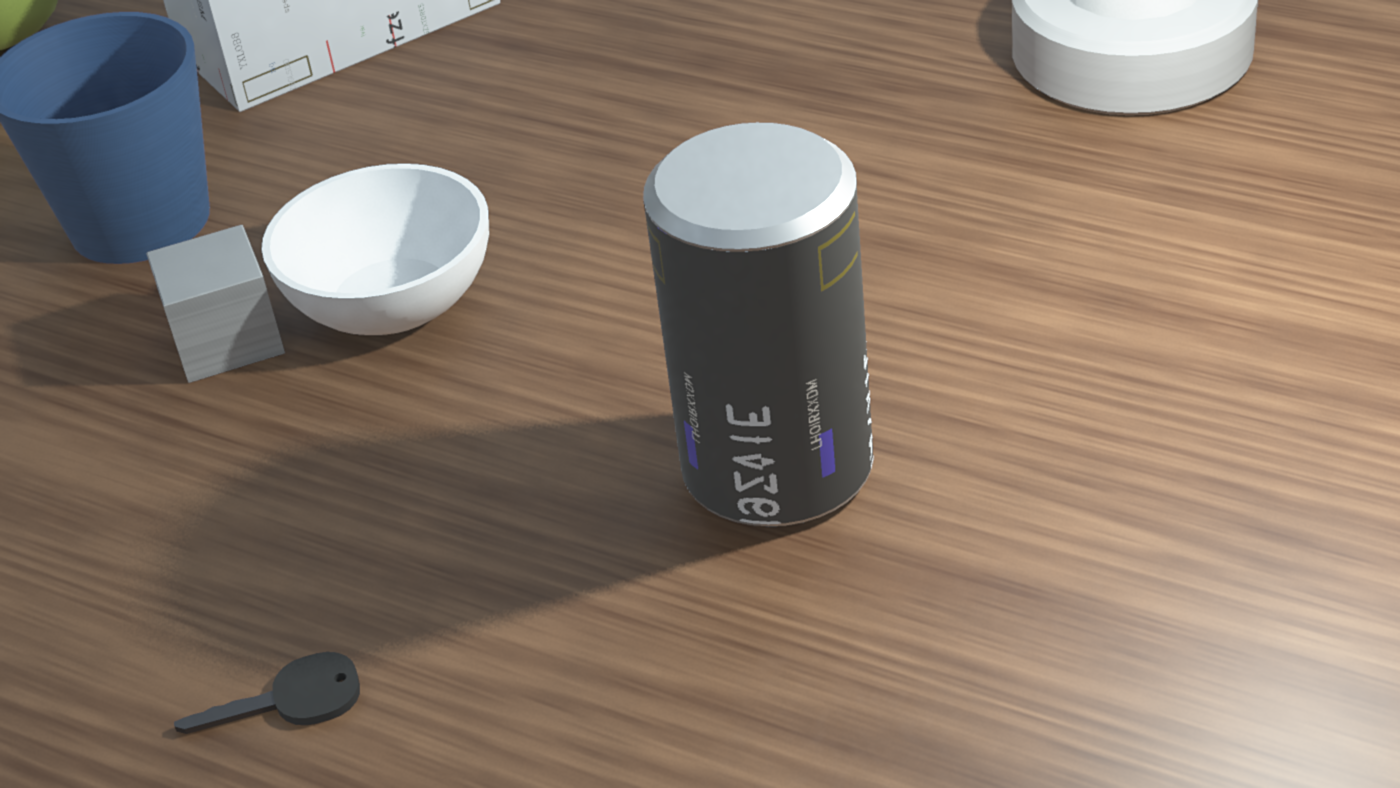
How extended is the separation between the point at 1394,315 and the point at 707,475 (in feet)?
0.851

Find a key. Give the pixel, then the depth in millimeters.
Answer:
(292, 695), 673 millimeters

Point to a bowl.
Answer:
(379, 247)

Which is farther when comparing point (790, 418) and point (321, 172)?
point (321, 172)

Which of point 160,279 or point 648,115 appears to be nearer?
point 160,279

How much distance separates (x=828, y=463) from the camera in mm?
698

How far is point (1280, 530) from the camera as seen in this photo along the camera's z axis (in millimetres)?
691

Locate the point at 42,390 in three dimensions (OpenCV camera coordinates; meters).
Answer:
(-0.249, -0.001, 0.812)

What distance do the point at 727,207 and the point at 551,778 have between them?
17.9cm

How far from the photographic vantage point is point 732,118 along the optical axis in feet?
2.983

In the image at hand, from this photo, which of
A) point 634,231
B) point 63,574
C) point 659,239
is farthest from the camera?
point 634,231

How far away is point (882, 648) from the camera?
0.668m

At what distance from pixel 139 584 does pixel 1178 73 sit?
1.481ft

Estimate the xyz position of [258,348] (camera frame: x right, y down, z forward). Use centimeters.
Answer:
(-16.7, -1.7, 80.8)

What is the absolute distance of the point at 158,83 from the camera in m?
0.885

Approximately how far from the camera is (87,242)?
865mm

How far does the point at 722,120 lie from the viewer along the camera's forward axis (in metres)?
0.909

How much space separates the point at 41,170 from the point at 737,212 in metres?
0.334

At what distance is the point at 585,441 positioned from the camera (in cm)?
75.8
